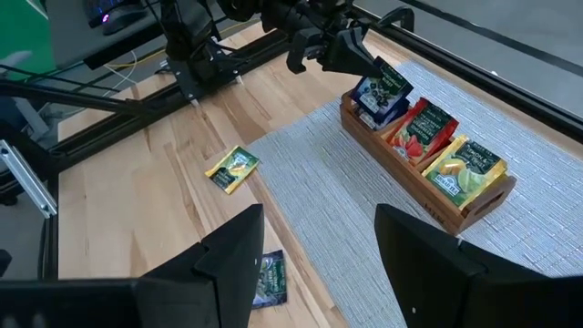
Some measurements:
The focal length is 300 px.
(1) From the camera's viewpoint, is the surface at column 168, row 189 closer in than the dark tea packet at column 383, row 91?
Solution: no
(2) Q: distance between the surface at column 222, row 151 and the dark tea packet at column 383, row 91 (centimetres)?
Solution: 28.9 centimetres
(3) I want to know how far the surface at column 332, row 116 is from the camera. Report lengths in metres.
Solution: 0.521 metres
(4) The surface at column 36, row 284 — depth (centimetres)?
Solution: 3.4 centimetres
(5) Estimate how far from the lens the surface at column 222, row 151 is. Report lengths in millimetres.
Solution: 527 millimetres
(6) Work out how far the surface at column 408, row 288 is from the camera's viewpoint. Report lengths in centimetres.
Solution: 8.1 centimetres
